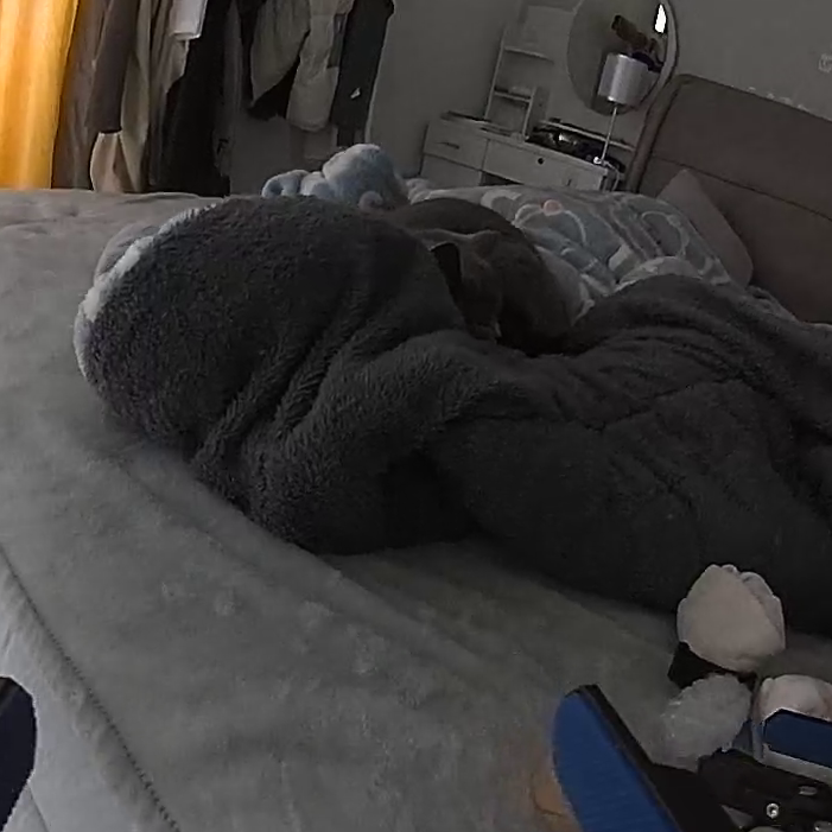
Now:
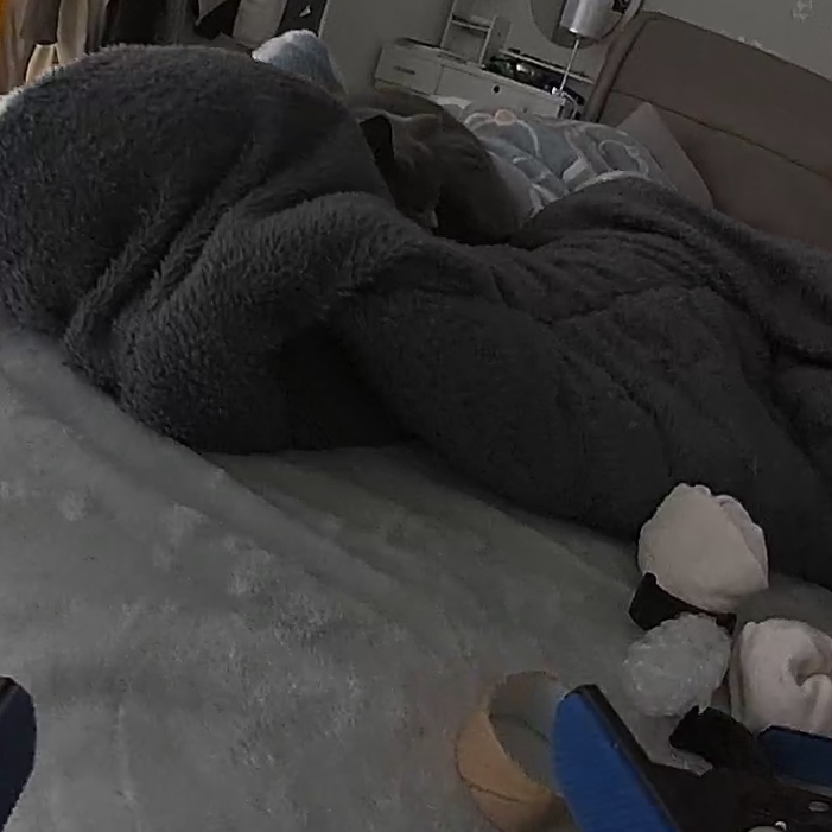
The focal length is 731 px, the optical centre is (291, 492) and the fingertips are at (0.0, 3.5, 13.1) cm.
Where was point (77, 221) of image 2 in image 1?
[209, 360]
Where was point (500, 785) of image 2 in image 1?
[561, 808]
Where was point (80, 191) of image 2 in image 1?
[210, 335]
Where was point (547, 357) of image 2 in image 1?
[599, 464]
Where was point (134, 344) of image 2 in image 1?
[263, 468]
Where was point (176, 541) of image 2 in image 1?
[309, 631]
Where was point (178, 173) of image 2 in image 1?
[294, 321]
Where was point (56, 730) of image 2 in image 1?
[234, 778]
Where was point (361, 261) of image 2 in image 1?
[449, 401]
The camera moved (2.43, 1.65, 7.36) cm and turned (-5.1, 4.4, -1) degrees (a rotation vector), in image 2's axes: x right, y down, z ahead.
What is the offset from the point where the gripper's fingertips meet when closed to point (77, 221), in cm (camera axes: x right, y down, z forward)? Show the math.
In image 1: (209, 360)
Lens distortion: too large to triangulate
Estimated depth ≈ 31.1 cm
Right of the camera ≈ -9.9 cm
Down from the camera ≈ -12.5 cm
From the fingertips = (right, down, depth) − fingertips = (-9.9, -12.5, 31.1) − (0.0, 3.5, 13.1) = (-9.9, -16.0, 18.0) cm
Between the fingers? no
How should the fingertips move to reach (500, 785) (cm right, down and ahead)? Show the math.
In image 1: (561, 808)
Lens distortion: too large to triangulate
Estimated depth ≈ 19.0 cm
Right of the camera ≈ 6.0 cm
Down from the camera ≈ 8.3 cm
From the fingertips = (right, down, depth) − fingertips = (6.0, 8.3, 19.0) − (0.0, 3.5, 13.1) = (6.0, 4.8, 5.9) cm
Between the fingers? no
